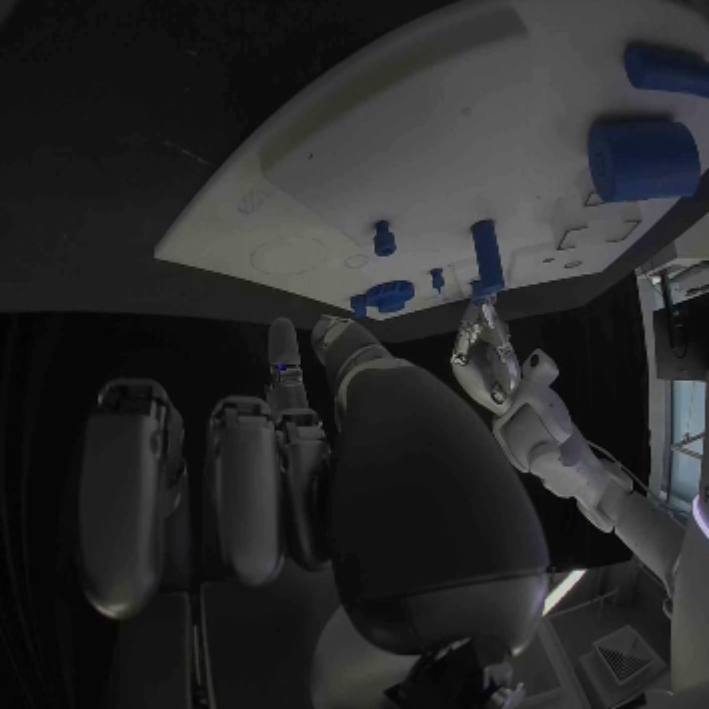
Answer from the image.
Need to know the nearer one: the point at (239, 165) or the point at (389, 109). Use a full sentence.
Comparing how far the point at (239, 165) and the point at (389, 109) are from the camera, the nearer is the point at (389, 109).
Which lies at the greater depth: the point at (491, 201) or the point at (549, 213)? Use a full sentence.
As for the point at (491, 201) and the point at (549, 213), the farther away is the point at (549, 213).
The point at (301, 235) and the point at (273, 131): which one is nearer to the camera? Use a full sentence.
Of the point at (301, 235) and the point at (273, 131), the one in front from the camera's view is the point at (273, 131).
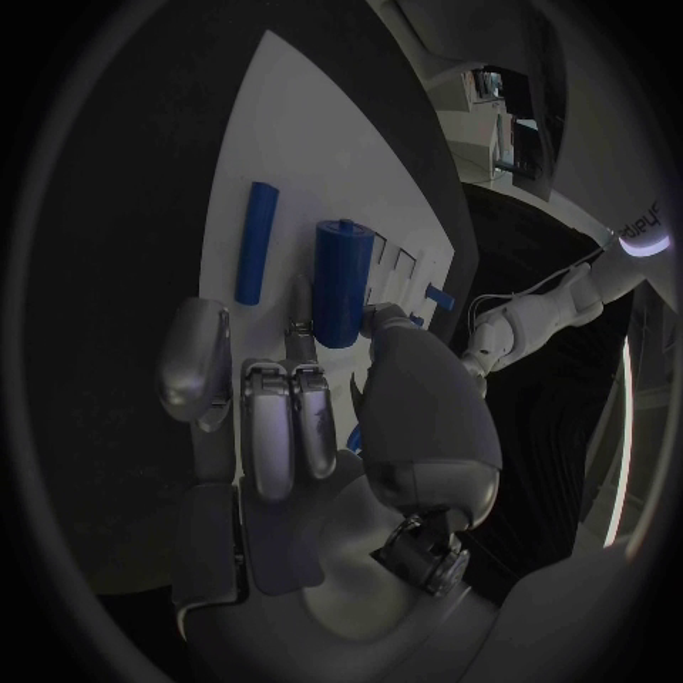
Need to know the nearer one: the point at (456, 249) or the point at (403, 175). Use a full sentence.
Comparing how far the point at (456, 249) and the point at (403, 175) are from the camera, the nearer is the point at (403, 175).
Which lies at the greater depth: the point at (342, 283) or the point at (421, 232)? Use a full sentence.
As for the point at (342, 283) and the point at (421, 232), the farther away is the point at (421, 232).
The point at (347, 214) and the point at (292, 178): which one is nearer to the camera? Use a full sentence.
Of the point at (347, 214) and the point at (292, 178), the one in front from the camera's view is the point at (292, 178).
